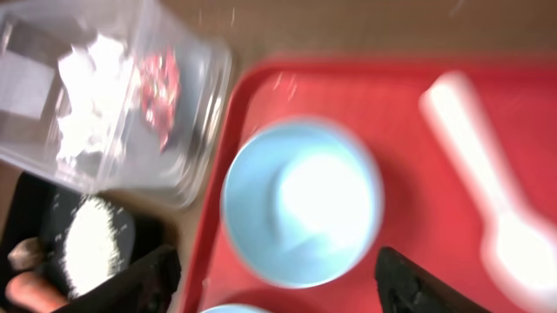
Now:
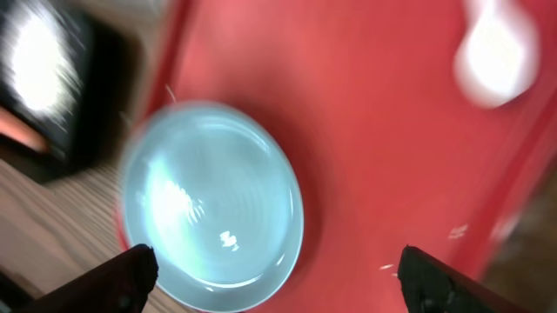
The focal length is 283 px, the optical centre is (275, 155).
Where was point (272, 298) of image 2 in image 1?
out of view
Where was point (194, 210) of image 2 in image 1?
out of view
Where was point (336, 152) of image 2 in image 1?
out of view
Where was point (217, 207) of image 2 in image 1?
out of view
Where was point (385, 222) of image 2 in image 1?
out of view
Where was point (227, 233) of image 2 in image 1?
out of view
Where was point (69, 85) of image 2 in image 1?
[113, 270]
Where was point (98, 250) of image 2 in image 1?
out of view
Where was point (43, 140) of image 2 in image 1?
out of view
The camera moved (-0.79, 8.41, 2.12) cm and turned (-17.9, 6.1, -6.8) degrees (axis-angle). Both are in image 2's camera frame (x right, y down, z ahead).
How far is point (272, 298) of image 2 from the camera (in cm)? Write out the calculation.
In image 1: out of view, so can't triangulate
Estimated depth ≈ 25.2 cm
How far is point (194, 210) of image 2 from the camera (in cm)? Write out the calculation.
In image 1: out of view, so can't triangulate
Estimated depth ≈ 26.7 cm
